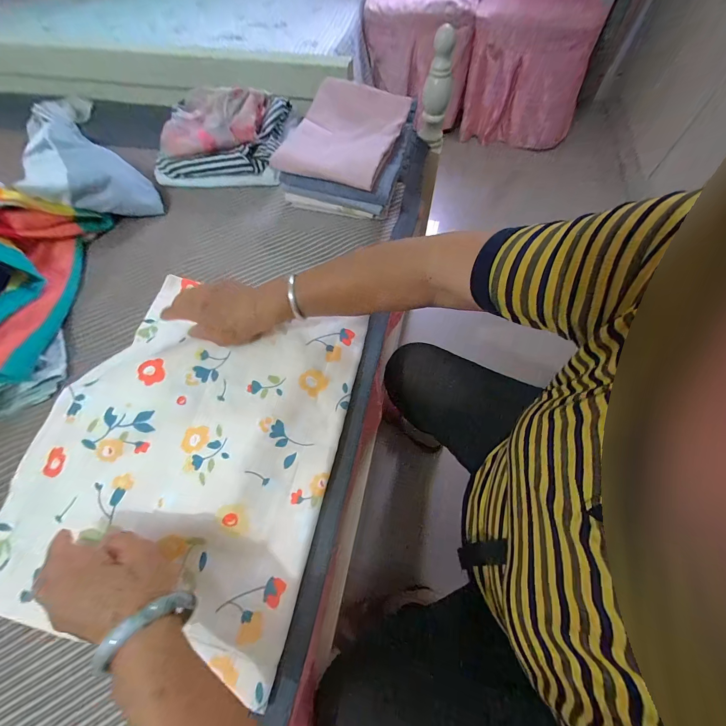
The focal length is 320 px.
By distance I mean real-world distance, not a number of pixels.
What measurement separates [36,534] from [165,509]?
5.52 inches

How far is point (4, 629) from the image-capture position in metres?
0.325

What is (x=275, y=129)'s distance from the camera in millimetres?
615

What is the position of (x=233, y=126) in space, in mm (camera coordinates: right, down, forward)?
(-232, -423, 565)

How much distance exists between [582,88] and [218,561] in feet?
7.164

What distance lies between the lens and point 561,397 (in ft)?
1.003

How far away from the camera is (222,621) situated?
308 millimetres

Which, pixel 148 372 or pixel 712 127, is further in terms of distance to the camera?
pixel 712 127

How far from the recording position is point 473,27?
118.3cm

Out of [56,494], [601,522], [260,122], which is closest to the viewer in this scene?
[601,522]

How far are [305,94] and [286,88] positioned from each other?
4.3 centimetres

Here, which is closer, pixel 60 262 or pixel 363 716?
pixel 363 716

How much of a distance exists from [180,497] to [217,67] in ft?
2.876

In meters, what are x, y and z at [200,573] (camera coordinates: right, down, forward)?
(-0.167, 0.217, 0.325)

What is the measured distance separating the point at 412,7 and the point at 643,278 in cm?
164.8

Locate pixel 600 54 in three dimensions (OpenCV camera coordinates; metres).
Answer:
(1.030, -1.338, 1.369)

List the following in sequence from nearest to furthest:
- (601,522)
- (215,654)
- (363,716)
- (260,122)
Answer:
(601,522) → (215,654) → (363,716) → (260,122)

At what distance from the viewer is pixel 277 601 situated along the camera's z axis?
31.4cm

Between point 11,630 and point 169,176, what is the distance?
0.710 m

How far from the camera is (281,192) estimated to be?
59.6 centimetres

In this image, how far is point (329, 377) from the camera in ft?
1.360

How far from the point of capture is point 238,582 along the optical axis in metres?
0.323

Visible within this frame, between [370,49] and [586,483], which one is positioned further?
[370,49]
